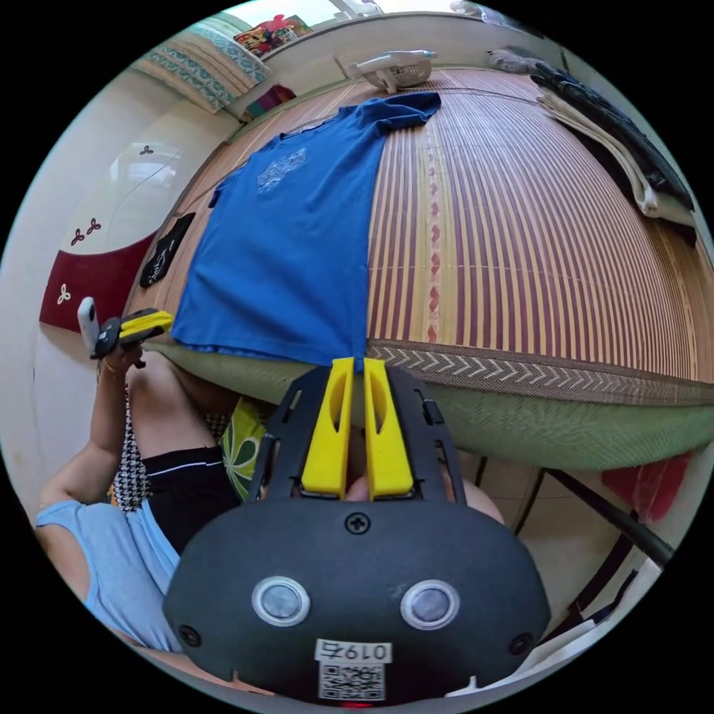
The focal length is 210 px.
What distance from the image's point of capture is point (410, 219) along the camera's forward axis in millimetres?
319

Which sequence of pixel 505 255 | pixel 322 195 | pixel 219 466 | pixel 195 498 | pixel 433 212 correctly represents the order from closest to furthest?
1. pixel 505 255
2. pixel 433 212
3. pixel 322 195
4. pixel 195 498
5. pixel 219 466

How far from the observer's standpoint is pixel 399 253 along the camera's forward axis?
0.319m

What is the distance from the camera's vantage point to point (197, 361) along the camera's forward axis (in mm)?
593

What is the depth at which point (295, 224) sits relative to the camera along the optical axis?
430 mm

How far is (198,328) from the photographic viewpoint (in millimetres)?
561

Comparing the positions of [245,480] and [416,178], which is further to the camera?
[245,480]

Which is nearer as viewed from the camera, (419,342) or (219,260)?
(419,342)

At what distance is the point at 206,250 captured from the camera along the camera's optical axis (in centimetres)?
59.9

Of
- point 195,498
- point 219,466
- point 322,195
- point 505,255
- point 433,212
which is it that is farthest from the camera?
point 219,466

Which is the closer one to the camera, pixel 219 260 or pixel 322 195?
pixel 322 195

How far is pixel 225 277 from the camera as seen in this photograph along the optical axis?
519 mm

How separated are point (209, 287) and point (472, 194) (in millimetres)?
757

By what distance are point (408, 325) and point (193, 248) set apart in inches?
42.89

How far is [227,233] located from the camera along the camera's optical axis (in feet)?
1.834

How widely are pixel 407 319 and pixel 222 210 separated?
905 millimetres

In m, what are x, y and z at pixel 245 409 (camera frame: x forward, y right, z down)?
(0.701, -0.431, 0.176)

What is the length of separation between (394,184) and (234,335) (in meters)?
0.508

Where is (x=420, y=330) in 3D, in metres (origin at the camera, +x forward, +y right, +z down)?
(0.289, 0.086, -0.045)

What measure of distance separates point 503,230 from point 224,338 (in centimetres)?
65.8

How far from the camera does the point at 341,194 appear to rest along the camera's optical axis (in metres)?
0.390

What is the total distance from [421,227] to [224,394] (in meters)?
1.185

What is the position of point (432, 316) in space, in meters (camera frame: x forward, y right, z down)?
(0.285, 0.103, -0.066)
